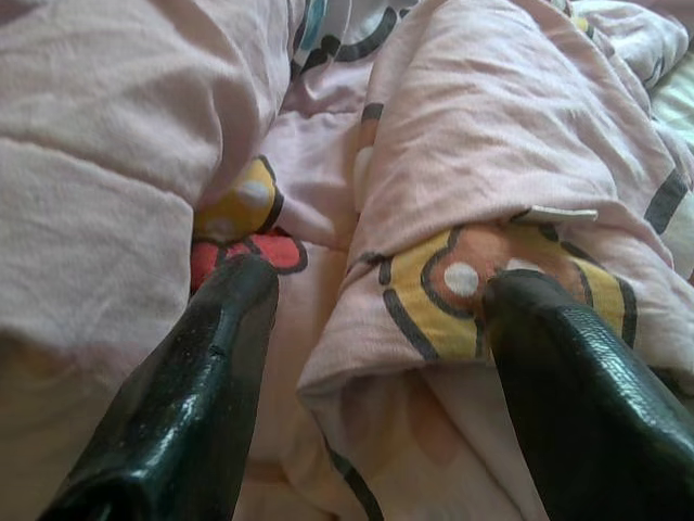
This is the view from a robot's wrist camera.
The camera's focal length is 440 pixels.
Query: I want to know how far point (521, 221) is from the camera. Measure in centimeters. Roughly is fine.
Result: 13 centimeters
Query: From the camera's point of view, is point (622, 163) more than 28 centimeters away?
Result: no
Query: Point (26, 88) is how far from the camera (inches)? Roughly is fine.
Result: 4 inches
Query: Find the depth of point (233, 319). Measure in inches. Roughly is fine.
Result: 3 inches
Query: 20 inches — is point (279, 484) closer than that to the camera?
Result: yes
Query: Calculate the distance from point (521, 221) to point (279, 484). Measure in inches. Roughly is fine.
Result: 6 inches
